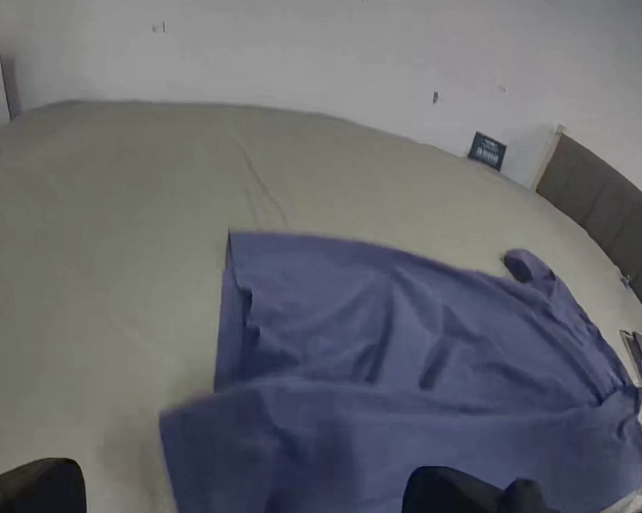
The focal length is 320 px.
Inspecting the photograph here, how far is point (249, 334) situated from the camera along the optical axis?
24.2 cm

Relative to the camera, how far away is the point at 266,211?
0.40m

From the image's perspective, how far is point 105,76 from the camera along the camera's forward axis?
84.7cm

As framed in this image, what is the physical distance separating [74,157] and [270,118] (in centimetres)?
54.2

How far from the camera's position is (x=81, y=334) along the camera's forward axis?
0.652 ft

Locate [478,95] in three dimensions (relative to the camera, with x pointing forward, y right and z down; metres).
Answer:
(1.064, 0.632, -0.641)

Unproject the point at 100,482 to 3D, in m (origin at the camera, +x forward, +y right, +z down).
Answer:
(0.124, -0.132, 0.138)

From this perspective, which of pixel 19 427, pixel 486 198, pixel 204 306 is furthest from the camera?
pixel 486 198

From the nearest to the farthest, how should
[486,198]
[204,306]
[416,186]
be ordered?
[204,306], [416,186], [486,198]

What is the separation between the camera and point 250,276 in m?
0.29

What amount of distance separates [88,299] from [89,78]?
43.61 inches

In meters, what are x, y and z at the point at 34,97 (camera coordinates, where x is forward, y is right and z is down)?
(0.794, -1.034, -0.723)

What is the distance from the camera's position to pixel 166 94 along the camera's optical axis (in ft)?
3.07

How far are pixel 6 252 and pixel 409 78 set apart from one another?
121.4cm

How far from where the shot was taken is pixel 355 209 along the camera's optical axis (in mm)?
476

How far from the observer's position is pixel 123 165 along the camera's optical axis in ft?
1.43

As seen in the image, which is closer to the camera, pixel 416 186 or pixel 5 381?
pixel 5 381

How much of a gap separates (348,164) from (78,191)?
497 millimetres

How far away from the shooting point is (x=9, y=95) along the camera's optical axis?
0.75 metres

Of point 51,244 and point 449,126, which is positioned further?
point 449,126

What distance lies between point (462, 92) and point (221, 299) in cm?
122.4

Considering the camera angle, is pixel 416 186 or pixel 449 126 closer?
pixel 416 186

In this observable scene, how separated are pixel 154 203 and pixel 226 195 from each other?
0.10 meters
